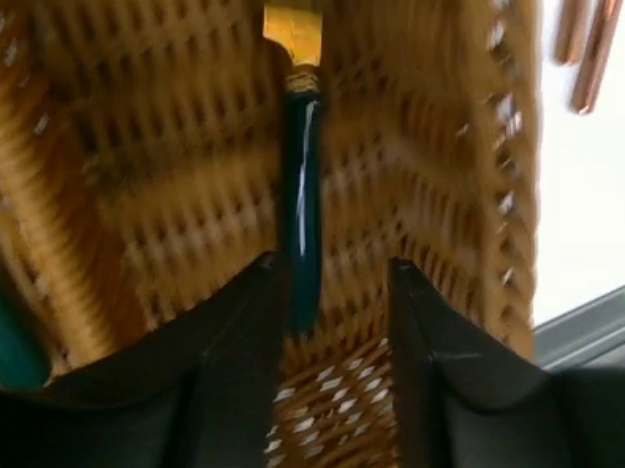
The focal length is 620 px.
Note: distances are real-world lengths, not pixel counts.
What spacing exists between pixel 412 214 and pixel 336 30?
0.198ft

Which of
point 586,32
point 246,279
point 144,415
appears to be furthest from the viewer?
point 586,32

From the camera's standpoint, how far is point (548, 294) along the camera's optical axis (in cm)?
26.7

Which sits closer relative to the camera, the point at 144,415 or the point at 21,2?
the point at 144,415

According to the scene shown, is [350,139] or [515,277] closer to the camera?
[515,277]

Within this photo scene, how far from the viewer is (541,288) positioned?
0.864 ft

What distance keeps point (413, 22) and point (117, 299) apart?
0.10m

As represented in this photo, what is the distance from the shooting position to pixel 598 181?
0.24m

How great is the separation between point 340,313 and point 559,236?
0.10 meters

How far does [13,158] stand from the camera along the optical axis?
107 millimetres

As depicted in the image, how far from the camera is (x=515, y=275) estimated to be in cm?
15.9

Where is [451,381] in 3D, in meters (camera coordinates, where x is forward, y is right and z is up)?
(0.074, 0.017, -0.018)

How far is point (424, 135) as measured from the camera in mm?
162

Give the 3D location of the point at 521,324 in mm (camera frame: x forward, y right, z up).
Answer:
(169, 58, -25)

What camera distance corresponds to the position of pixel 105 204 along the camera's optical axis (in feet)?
0.55

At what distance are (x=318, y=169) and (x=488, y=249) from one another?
0.05 metres

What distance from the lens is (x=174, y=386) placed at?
7.3 cm
